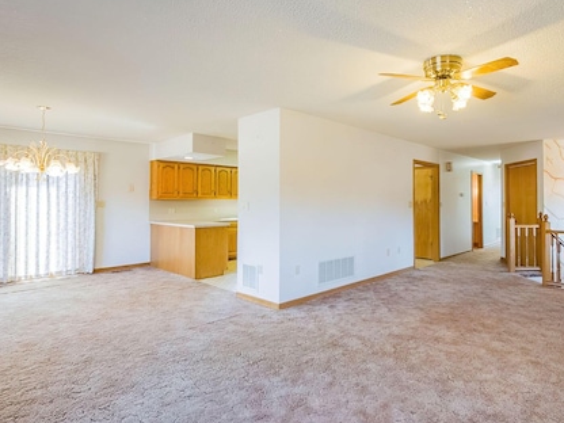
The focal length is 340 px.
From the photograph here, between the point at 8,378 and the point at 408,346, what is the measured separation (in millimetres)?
3011

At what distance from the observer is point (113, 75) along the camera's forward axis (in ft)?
10.4

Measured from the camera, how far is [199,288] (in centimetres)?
539

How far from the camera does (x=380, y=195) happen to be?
5.32 m

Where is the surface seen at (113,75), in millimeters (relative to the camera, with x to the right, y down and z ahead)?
(-1402, -1183, 3173)

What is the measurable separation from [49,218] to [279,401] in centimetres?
565

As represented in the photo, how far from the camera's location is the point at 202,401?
2.34 meters

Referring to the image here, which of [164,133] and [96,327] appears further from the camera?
[164,133]

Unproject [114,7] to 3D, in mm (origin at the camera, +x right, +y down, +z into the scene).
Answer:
(-907, -1149, 2045)

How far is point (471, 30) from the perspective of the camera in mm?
1903

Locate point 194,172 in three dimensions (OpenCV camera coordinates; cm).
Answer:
(-171, -82, 741)

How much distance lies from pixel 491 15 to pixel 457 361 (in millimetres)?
2455

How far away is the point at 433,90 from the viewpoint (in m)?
2.39

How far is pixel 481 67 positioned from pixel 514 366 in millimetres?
2201

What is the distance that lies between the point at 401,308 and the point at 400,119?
242cm

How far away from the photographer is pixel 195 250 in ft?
19.9

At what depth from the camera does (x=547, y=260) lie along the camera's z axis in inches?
175

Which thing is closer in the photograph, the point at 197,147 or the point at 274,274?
the point at 274,274

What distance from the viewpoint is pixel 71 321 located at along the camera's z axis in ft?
13.5

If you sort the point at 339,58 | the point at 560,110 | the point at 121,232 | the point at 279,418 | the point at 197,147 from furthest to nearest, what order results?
the point at 121,232 → the point at 197,147 → the point at 560,110 → the point at 339,58 → the point at 279,418

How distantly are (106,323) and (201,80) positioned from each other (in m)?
2.69

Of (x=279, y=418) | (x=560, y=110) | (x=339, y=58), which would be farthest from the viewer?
(x=560, y=110)

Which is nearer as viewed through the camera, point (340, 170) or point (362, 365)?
point (362, 365)
